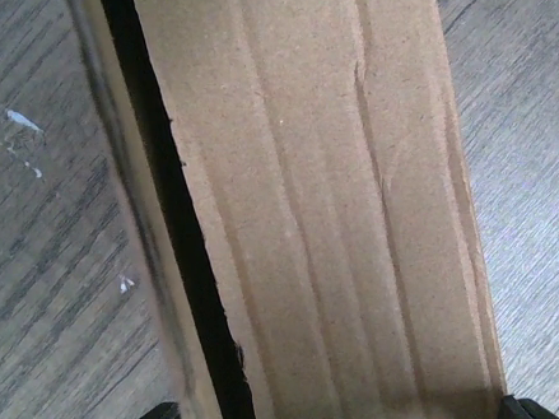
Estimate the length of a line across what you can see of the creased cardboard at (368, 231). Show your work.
True size ≈ 4.7 cm
Endpoints: (211, 262), (472, 211)
Size in the image = √((472 - 211)² + (262 - 211)²) = 266 px
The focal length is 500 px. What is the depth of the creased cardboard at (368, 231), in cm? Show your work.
Distance from the camera = focal length × true size / size in the image = 500 × 4.7 / 266 = 8.8 cm
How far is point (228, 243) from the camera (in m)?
0.085
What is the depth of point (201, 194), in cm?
8.3
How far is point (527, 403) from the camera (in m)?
0.087
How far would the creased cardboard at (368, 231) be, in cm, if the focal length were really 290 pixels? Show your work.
Distance from the camera = focal length × true size / size in the image = 290 × 4.7 / 266 = 5.1 cm
